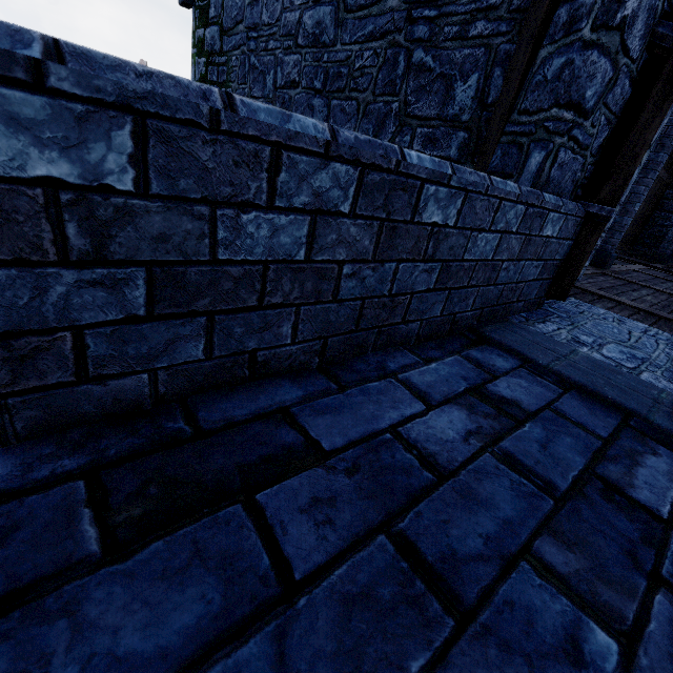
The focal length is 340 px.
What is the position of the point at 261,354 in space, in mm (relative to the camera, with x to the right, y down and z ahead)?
(-316, 77, 1415)

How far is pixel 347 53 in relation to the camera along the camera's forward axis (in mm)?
3836

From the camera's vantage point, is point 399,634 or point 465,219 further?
point 465,219

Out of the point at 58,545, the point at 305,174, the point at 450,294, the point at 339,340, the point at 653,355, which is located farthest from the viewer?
the point at 653,355

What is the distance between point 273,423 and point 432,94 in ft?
11.0

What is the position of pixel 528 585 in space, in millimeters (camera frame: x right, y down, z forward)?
(523, 677, 917)

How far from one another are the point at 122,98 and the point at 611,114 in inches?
132

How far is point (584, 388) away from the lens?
6.68 ft

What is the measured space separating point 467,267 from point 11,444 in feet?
7.36

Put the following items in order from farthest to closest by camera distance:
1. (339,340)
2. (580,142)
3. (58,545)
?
(580,142)
(339,340)
(58,545)

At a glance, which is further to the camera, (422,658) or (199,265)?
(199,265)

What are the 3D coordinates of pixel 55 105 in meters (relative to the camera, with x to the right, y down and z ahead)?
(-0.61, -0.50, 0.73)

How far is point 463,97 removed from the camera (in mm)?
2910

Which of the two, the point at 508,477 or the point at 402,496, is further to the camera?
the point at 508,477

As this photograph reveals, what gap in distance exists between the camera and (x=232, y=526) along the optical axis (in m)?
0.89

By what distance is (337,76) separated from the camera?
4.01 m

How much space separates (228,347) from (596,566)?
4.62 ft

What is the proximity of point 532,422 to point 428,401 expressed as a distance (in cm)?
50

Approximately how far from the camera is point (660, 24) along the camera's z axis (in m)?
2.35

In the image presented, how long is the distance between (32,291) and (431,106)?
349 centimetres

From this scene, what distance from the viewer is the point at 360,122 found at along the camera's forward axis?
151 inches

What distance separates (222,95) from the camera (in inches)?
36.7

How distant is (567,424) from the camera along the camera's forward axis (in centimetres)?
168
